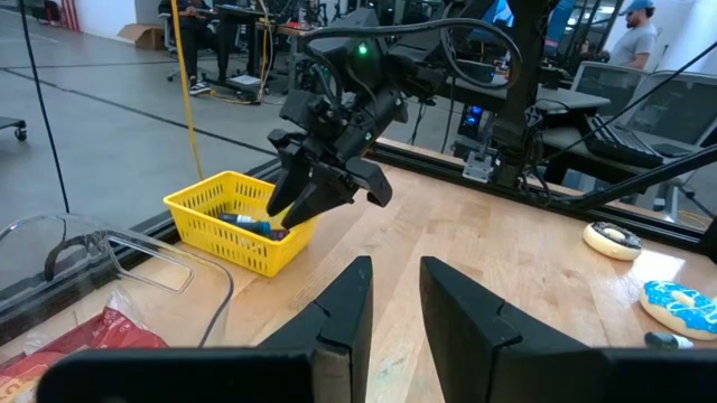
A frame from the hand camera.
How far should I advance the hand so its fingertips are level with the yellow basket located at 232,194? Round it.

37 cm

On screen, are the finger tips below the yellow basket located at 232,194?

Yes

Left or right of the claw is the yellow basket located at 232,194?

Left

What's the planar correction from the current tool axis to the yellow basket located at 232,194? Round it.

Left 19 cm / down 10 cm

